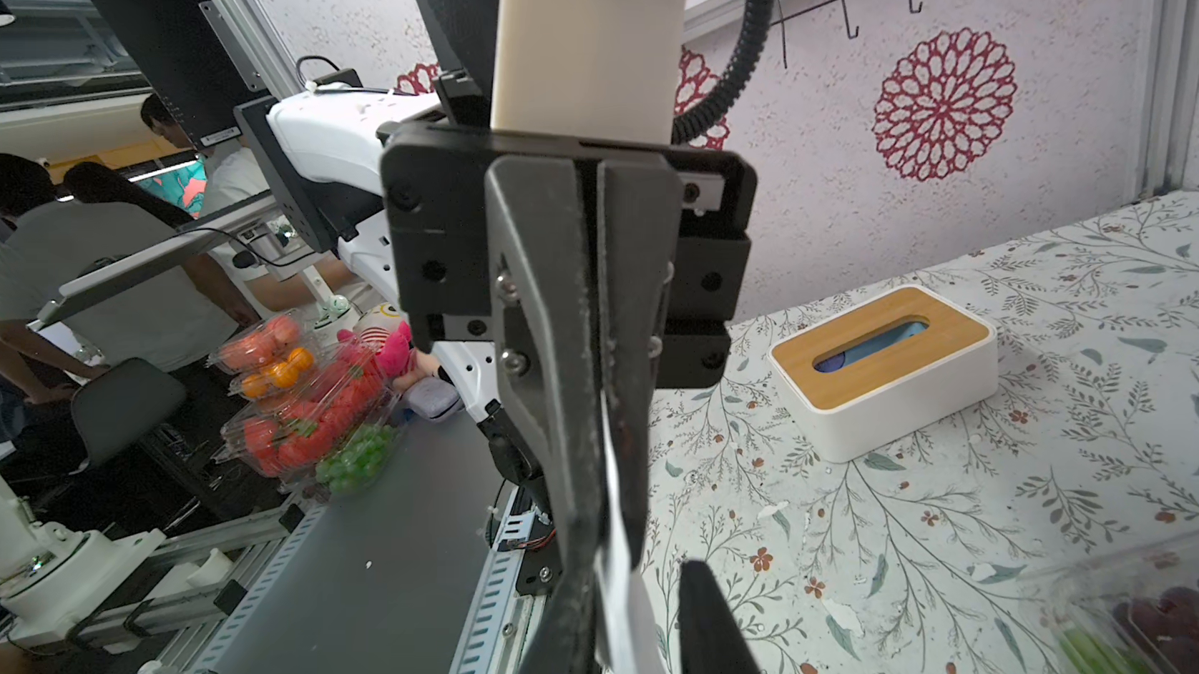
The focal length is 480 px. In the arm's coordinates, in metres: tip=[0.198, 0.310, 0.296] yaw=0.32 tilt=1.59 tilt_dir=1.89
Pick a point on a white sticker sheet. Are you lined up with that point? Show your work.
White sticker sheet: at (627, 611)
Spot straight below the gripper: (640, 590)
Gap right in the picture ≈ 0.003 m
Gap up in the picture ≈ -0.014 m
Picture right, in the arm's axes = (cos(yaw), sin(yaw)) = (cos(0.32), sin(0.32)) = (0.949, 0.315)
Picture up, in the arm's axes = (-sin(yaw), cos(yaw)) = (-0.315, 0.949)
Move = gap right × picture right + gap up × picture up = 0.003 × (0.949, 0.315) + (-0.014) × (-0.315, 0.949) = (0.007, -0.012) m
Goal = tip + move = (0.198, 0.310) + (0.007, -0.012) = (0.205, 0.298) m
Length of the move = √(0.007² + (-0.012)²) = 0.014 m
Lined up (within 0.02 m)? 0.014 < 0.02, so yes
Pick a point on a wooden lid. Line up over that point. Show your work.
Wooden lid: at (885, 357)
Spot straight below the gripper: (640, 590)
Gap right in the picture ≈ 0.167 m
Gap up in the picture ≈ 0.328 m
Picture right, in the arm's axes = (cos(yaw), sin(yaw)) = (cos(0.32), sin(0.32)) = (0.949, 0.315)
Picture up, in the arm's axes = (-sin(yaw), cos(yaw)) = (-0.315, 0.949)
Move = gap right × picture right + gap up × picture up = 0.167 × (0.949, 0.315) + 0.328 × (-0.315, 0.949) = (0.055, 0.364) m
Goal = tip + move = (0.198, 0.310) + (0.055, 0.364) = (0.253, 0.674) m
Length of the move = √(0.055² + 0.364²) = 0.368 m
Lined up to begin with (within 0.02 m)? 0.368 ≥ 0.02, so no
